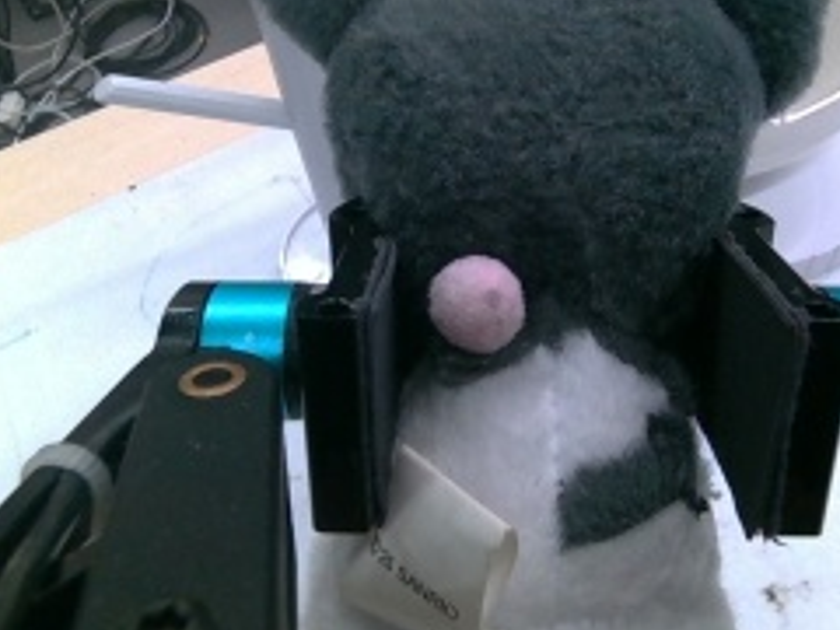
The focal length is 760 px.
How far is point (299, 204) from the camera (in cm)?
29.6
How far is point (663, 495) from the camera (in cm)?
8.2
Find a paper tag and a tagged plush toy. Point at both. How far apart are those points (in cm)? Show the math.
Paper tag: pixel (425, 575), depth ≈ 7.7 cm
Tagged plush toy: pixel (565, 71), depth ≈ 8.1 cm
Offset in the image plane ≈ 5.4 cm
Depth offset = 8.1 - 7.7 = 0.4 cm
Total distance = sqrt(offset in the image plane^2 + depth offset^2) = sqrt(5.4^2 + 0.4^2) = 5.4 cm
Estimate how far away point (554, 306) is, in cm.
8.5
